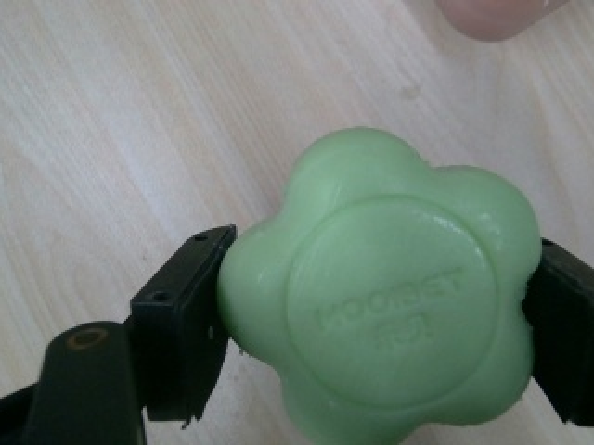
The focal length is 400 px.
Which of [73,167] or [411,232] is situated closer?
[411,232]

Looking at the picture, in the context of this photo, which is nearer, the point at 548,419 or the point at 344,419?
the point at 344,419

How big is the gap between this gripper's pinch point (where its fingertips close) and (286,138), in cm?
6.3

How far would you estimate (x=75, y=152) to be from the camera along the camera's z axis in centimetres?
16.0

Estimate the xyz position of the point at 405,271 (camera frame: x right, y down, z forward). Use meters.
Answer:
(0.017, 0.008, 0.061)

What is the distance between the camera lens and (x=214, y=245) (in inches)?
3.37

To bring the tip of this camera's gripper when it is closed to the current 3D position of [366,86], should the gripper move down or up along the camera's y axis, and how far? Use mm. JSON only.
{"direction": "up", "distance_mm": 59}

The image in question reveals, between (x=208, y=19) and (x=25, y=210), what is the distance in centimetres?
10.2

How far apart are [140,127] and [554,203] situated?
0.532 feet

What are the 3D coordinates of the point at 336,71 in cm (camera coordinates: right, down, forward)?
(1.6, -5.9, 15.5)

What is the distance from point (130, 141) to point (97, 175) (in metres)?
0.02

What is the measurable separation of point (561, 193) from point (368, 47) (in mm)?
94

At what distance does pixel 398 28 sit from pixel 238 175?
8.4 centimetres

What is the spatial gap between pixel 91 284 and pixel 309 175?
4.99 inches

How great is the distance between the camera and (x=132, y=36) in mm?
160

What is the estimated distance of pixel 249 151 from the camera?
15.7 cm

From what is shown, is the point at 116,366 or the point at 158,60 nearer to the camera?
the point at 116,366

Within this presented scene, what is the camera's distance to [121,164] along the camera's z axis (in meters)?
0.16

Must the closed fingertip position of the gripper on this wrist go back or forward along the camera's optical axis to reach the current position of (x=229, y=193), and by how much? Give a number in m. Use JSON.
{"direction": "forward", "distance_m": 0.046}

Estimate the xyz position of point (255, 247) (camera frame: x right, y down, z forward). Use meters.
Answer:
(-0.007, 0.004, 0.068)

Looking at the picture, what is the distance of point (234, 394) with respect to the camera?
155 mm

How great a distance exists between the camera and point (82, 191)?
160 millimetres

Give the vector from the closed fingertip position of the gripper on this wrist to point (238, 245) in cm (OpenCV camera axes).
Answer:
(-2.7, -0.2, -4.1)

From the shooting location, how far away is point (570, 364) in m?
0.06

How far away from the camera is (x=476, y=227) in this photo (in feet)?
0.20
